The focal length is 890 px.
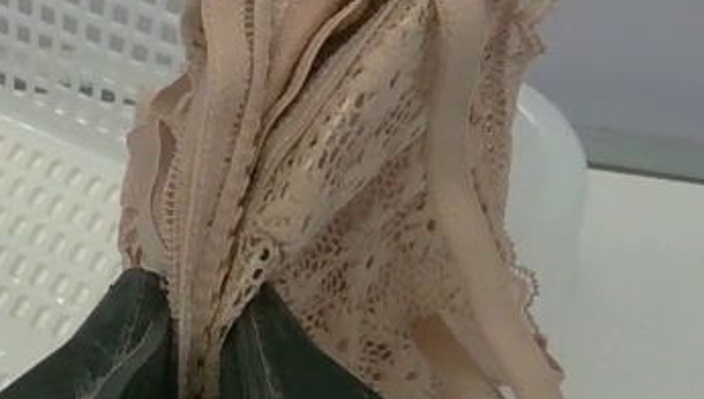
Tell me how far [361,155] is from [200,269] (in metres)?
0.032

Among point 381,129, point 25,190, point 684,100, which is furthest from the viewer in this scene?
point 684,100

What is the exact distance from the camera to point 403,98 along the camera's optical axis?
0.443 feet

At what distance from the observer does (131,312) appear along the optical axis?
0.380 ft

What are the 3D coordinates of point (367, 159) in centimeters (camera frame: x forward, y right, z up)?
(13.3, 0.2, 0.6)

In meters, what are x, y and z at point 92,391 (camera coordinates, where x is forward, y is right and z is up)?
(0.090, -0.027, -0.020)

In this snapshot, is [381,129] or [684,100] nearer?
[381,129]

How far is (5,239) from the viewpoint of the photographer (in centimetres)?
35.0

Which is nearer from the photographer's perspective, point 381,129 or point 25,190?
point 381,129

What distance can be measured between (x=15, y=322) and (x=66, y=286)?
0.025 meters

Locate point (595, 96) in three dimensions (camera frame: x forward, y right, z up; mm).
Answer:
(442, 113, 49)

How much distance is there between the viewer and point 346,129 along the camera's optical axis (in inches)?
4.88

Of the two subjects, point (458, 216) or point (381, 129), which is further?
point (458, 216)

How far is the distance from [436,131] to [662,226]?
1.039ft

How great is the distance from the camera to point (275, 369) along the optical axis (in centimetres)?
9.9

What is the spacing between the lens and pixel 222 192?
4.50 inches

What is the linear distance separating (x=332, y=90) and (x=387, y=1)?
17 mm

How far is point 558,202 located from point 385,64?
18.2 centimetres

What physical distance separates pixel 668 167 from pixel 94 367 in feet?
1.327

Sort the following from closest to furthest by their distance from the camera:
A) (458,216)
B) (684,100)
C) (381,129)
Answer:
(381,129), (458,216), (684,100)

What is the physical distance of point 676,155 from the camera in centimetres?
46.4

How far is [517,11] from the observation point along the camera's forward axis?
15.9 cm

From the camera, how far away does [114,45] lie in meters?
0.343
